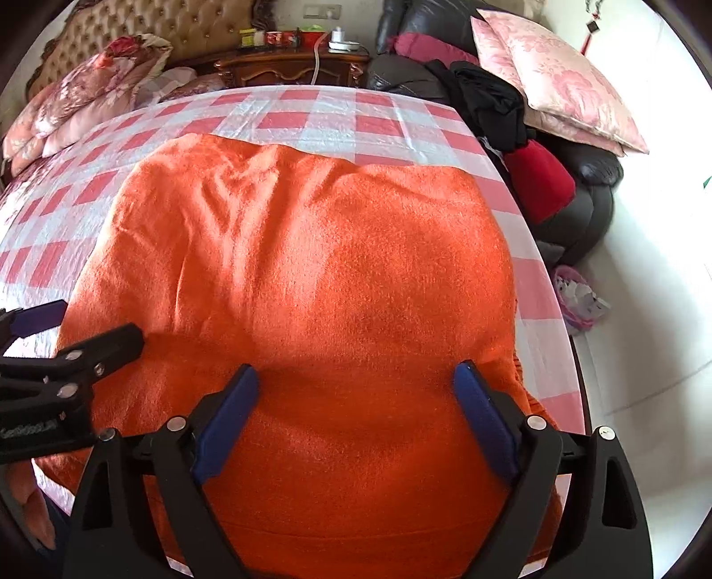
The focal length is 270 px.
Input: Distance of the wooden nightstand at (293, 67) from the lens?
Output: 70.2 cm.
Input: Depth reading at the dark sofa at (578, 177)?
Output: 60.5 cm.
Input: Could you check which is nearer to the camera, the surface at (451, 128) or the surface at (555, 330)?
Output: The surface at (555, 330).
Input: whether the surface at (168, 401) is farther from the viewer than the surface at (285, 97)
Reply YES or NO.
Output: NO.
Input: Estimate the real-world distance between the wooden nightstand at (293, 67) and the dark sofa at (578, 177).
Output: 103.9 cm.
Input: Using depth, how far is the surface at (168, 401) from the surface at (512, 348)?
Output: 15.5 cm.
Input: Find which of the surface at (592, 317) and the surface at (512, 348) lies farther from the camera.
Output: The surface at (592, 317).
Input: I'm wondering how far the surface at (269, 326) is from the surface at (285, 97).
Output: 37.3 cm.
